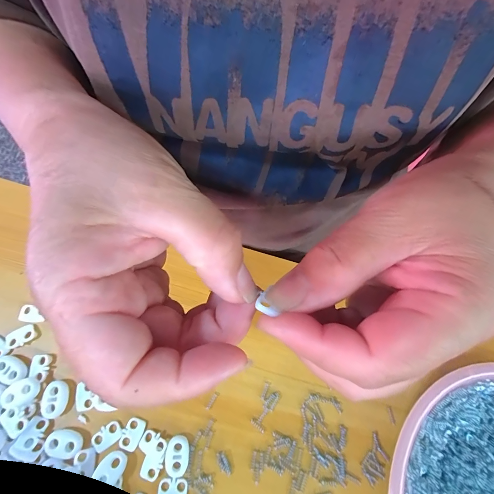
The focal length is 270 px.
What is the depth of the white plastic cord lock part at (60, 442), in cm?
17.4
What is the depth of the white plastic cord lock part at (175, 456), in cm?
18.0
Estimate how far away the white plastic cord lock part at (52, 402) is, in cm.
18.2
